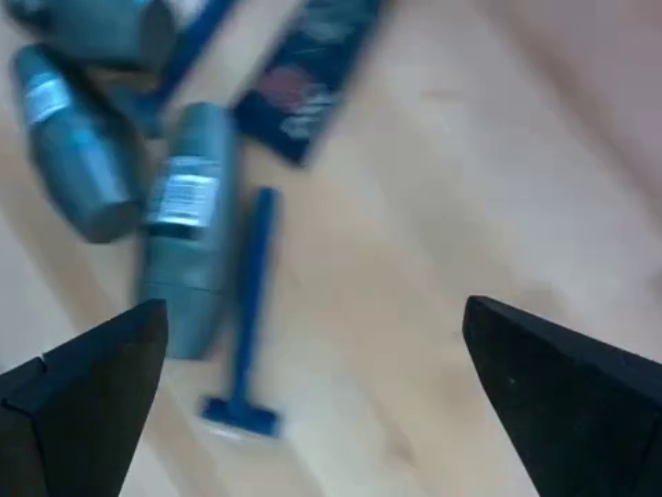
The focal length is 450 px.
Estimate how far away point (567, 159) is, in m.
0.175
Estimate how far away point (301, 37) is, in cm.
18.6
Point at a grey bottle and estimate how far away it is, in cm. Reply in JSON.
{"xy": [193, 202], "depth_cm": 18.5}
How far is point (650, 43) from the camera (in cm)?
16.5
